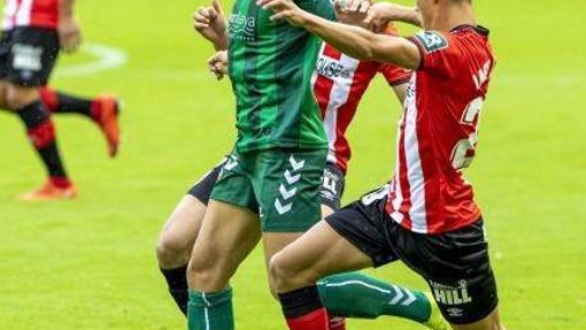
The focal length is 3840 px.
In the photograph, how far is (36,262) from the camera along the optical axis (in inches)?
998

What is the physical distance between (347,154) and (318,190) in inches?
82.9

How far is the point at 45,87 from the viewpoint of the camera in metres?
30.9

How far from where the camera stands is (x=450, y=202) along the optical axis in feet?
54.2

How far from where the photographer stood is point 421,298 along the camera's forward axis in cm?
1845

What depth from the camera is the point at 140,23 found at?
5416 cm

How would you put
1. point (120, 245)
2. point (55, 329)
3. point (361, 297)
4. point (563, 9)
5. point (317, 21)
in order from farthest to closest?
point (563, 9)
point (120, 245)
point (55, 329)
point (361, 297)
point (317, 21)

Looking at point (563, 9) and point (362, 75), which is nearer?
point (362, 75)

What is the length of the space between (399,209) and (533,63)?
98.5ft

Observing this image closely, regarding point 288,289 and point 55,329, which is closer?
point 288,289

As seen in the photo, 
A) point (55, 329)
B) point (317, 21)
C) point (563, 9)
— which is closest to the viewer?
point (317, 21)

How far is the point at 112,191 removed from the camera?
30.9 metres

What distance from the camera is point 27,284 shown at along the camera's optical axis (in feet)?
78.7

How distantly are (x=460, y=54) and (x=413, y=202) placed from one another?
869mm

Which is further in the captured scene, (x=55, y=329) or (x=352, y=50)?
(x=55, y=329)

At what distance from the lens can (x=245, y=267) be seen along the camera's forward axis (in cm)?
2547

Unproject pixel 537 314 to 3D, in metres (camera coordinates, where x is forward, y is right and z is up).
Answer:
(22.51, 1.43, -0.88)

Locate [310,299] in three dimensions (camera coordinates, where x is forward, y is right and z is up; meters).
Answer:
(17.19, 0.08, -0.60)

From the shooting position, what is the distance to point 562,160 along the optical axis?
33.7 m

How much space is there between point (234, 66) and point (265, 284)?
273 inches

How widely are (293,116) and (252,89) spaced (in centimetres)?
25

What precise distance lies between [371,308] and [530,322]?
4.01 m

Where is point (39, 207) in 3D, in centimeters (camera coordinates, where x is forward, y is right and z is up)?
(2949, -194, -33)
